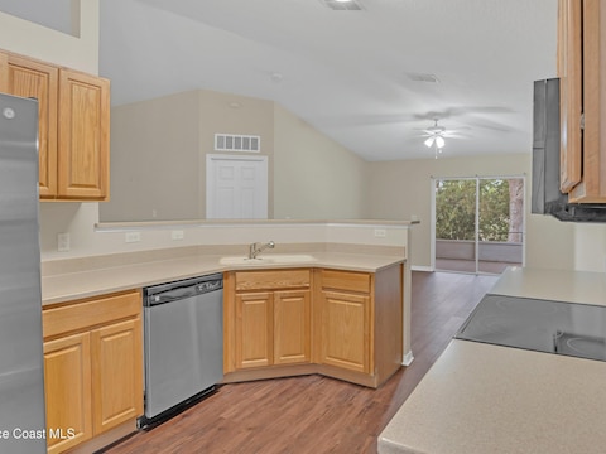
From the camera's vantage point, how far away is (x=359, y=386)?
2.87 meters

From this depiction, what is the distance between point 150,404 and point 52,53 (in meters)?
2.29

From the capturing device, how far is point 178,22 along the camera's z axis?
4.14 meters

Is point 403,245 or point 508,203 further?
point 508,203

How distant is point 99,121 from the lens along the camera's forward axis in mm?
2582

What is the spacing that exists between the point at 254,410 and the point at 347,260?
127cm

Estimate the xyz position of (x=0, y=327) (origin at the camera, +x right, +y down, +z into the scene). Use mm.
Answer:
(-1122, 375, 1552)

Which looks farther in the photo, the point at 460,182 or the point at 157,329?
the point at 460,182

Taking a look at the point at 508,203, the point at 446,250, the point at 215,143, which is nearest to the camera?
the point at 215,143

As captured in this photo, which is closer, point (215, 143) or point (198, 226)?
point (198, 226)

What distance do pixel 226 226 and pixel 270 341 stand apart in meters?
1.11

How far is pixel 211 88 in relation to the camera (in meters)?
5.86

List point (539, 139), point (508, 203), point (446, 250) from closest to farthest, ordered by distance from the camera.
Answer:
point (539, 139), point (508, 203), point (446, 250)

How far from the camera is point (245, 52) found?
4.59 m

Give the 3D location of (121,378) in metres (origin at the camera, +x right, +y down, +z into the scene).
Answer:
(-1.00, 0.85, 2.26)

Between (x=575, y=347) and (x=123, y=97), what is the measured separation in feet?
21.4

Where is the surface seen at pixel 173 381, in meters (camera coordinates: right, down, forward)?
(-0.80, 0.97, 2.52)

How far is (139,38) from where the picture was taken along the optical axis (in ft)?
14.7

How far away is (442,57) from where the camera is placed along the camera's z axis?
3459mm

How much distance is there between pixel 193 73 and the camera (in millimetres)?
5367

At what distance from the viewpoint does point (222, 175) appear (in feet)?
19.8

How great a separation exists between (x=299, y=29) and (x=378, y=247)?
2.12m

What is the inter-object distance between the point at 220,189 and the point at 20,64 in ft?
12.5
